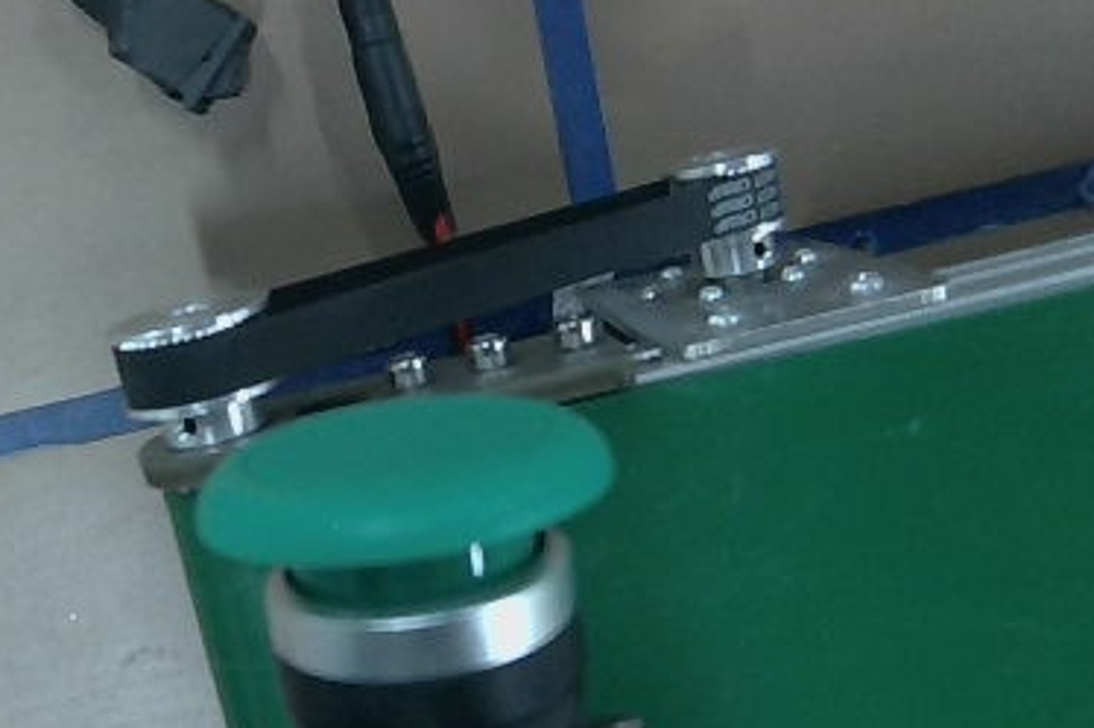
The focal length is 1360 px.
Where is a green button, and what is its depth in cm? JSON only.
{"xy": [431, 480], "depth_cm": 11.7}
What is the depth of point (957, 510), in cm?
22.9
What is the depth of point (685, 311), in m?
0.24
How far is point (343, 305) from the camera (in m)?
0.22
